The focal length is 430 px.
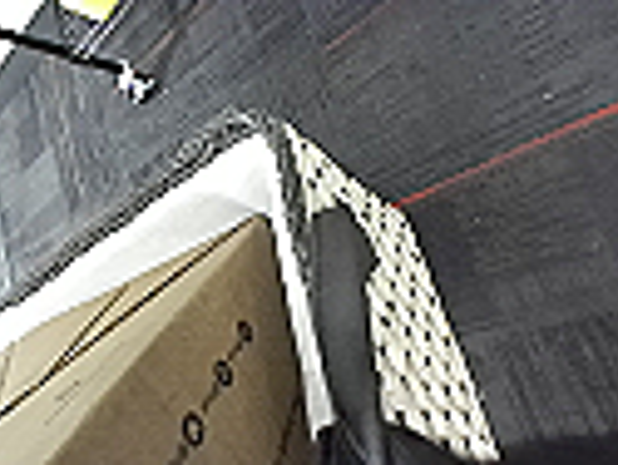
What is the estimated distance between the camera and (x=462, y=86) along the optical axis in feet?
2.218

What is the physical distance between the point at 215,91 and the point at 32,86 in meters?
0.923

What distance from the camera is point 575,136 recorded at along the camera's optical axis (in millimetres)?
597

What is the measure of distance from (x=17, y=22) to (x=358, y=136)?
3.764ft

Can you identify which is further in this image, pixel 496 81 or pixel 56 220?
pixel 56 220

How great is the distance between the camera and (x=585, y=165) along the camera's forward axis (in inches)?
23.24

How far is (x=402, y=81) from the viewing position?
72.8 cm

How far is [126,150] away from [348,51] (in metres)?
0.695

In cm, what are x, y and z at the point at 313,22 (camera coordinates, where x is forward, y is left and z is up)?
(81.9, -0.9, 39.8)

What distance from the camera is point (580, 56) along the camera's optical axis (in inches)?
23.26

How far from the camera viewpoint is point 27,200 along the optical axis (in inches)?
59.21

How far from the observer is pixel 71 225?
1315 mm

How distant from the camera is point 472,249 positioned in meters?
0.671

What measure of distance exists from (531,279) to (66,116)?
1.366m

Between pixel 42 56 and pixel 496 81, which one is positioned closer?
pixel 496 81

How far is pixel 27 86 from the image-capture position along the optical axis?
148.6 centimetres

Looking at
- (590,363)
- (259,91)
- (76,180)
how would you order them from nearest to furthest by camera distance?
(590,363) < (259,91) < (76,180)

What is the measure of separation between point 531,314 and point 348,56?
522 mm

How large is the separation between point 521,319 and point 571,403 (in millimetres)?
125

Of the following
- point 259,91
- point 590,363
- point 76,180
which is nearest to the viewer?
point 590,363

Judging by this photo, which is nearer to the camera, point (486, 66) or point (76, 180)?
point (486, 66)

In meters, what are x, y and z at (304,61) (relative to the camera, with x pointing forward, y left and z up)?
(0.833, 0.010, 0.328)

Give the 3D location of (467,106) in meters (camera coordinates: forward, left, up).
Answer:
(0.672, -0.243, 0.194)
